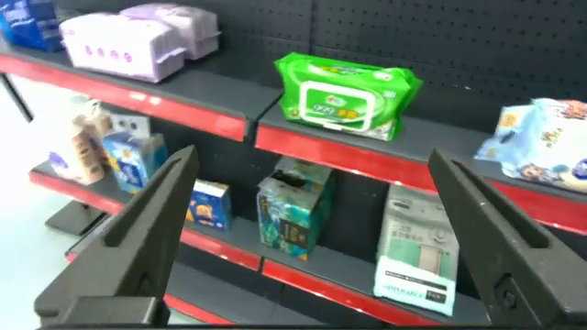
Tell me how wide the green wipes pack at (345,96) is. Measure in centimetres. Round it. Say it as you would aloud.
eleven centimetres
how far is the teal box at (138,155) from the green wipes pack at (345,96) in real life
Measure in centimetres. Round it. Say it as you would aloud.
fifty-six centimetres
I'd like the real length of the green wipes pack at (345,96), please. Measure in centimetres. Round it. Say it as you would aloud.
nineteen centimetres
